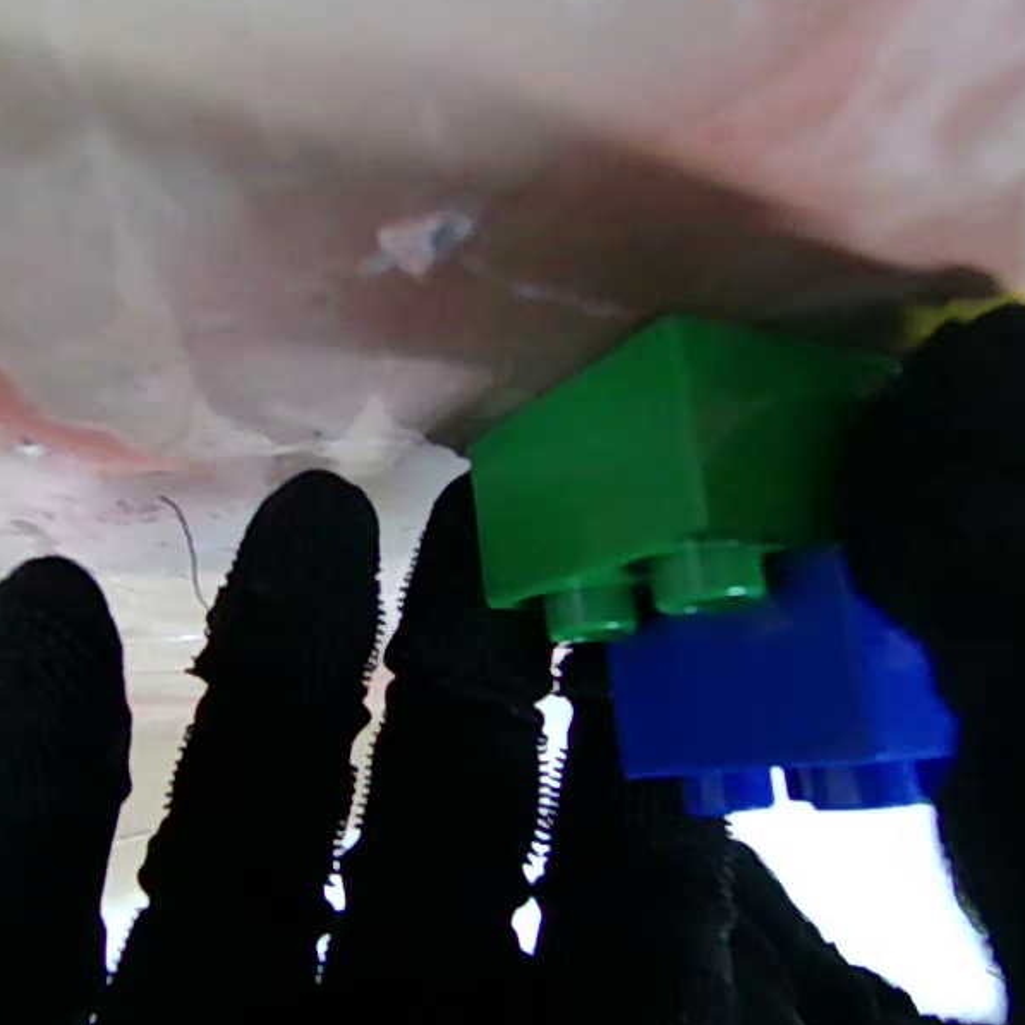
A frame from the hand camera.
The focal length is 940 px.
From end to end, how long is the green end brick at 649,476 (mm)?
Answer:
About 35 millimetres.
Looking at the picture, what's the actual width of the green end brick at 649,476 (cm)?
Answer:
About 2.4 centimetres.
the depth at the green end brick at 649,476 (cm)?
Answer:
About 8.0 centimetres.
